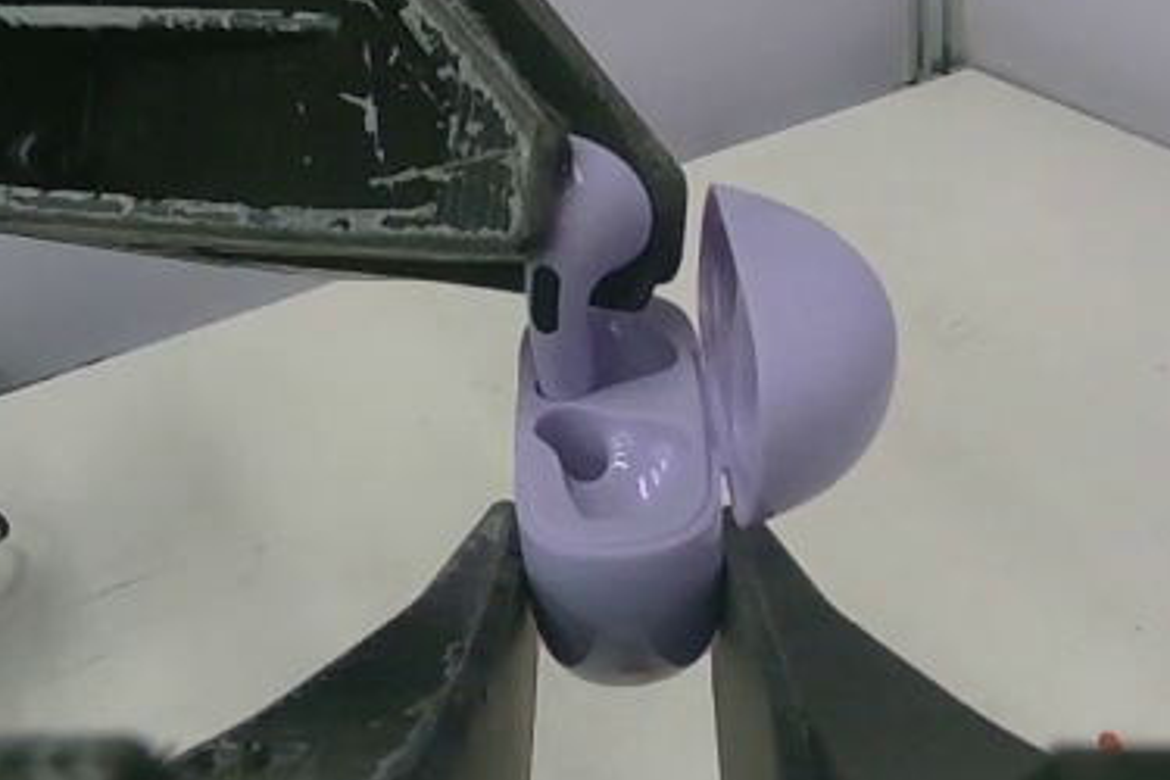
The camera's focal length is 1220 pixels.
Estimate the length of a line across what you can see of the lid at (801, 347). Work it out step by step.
True span ≈ 3.0 cm
Endpoints: (772, 200), (829, 488)
Apparent span = sqrt((829 - 772)^2 + (488 - 200)^2) = 294 px
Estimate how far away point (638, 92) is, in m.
0.868
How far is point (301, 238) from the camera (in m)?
0.130
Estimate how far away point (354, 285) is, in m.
0.727
